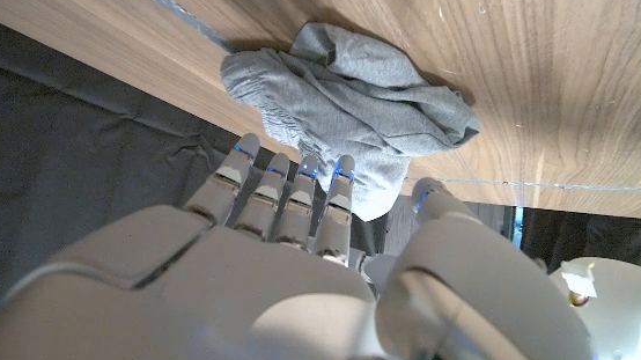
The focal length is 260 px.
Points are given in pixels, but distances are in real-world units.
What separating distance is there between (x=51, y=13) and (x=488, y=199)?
826 millimetres

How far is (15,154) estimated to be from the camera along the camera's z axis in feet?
1.019

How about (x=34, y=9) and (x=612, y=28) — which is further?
(x=34, y=9)

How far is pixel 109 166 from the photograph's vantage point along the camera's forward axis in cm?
38.2

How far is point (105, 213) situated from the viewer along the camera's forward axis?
1.242 feet

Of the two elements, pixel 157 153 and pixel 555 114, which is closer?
pixel 555 114

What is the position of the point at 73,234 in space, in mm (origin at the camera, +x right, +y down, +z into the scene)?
(-350, 71, 351)

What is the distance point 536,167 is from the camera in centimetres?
41.9

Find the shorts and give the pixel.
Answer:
(345,111)

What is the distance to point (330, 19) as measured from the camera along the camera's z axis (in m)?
0.208

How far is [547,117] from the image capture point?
0.290m

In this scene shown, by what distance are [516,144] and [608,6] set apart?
0.698 ft

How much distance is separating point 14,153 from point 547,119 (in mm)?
639

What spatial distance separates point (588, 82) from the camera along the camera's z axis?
0.234m

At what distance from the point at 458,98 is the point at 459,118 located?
0.019m

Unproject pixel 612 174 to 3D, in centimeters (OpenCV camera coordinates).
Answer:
(43.3, -0.8, 39.6)

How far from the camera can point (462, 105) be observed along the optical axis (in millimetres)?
263

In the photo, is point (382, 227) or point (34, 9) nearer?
point (34, 9)
